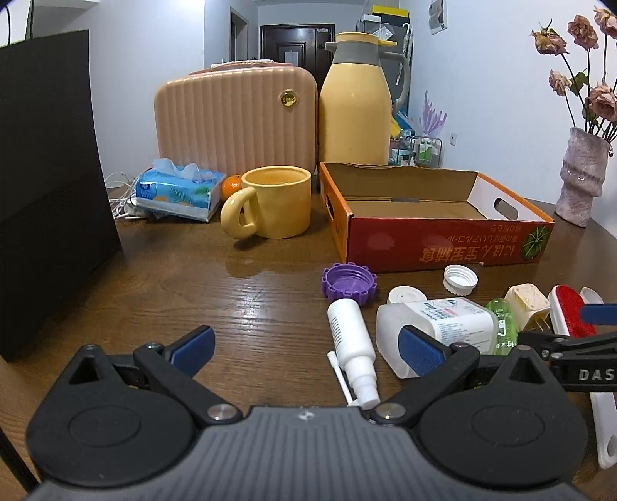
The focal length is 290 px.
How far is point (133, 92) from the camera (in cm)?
219.1
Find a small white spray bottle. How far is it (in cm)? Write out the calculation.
Position in the image: (352, 341)
Opposite edges: (338, 360), (373, 348)
Size in pixels = √((373 - 338)² + (360 - 348)²) = 37 px
Real size ≈ 2.7 cm
Distance = focal length × real size / size in pixels = 290 × 2.7 / 37 = 21.2 cm
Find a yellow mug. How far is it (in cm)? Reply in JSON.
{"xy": [275, 195], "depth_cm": 35.6}
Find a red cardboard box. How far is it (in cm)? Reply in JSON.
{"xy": [440, 209], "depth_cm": 49.5}
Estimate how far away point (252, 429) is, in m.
0.053
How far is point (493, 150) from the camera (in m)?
1.210
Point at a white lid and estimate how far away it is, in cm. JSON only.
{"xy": [399, 295], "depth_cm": 27.8}
